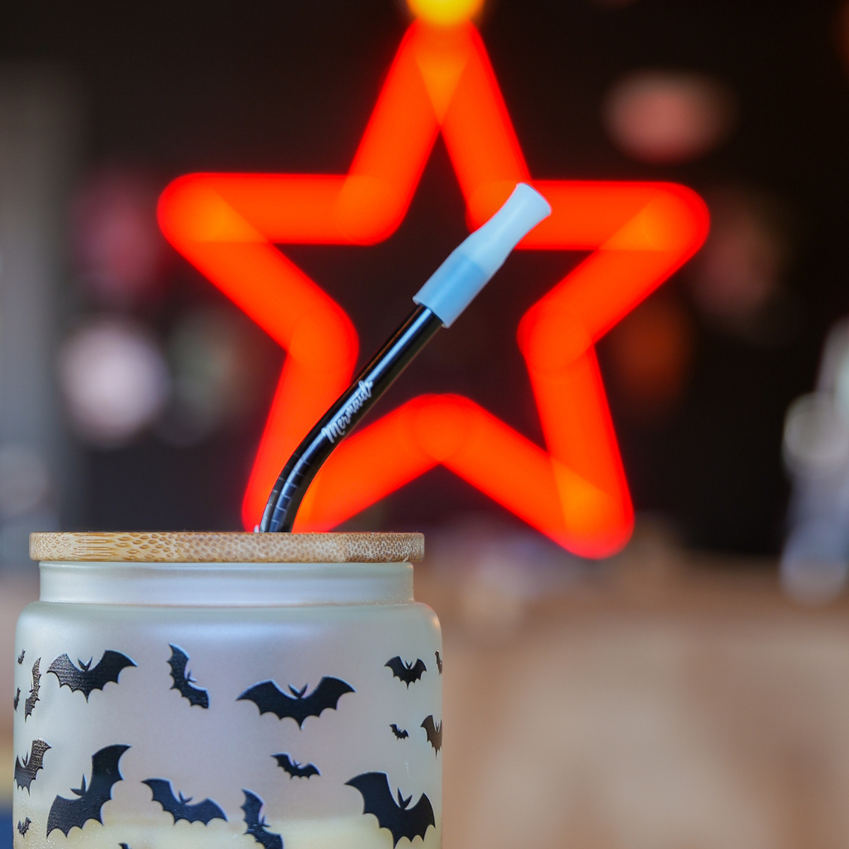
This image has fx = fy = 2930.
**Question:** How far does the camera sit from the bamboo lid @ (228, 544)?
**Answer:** around 48.5 cm

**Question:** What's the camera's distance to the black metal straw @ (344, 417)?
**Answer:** around 49.2 cm

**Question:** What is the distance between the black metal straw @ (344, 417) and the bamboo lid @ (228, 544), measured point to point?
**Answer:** around 3.0 cm

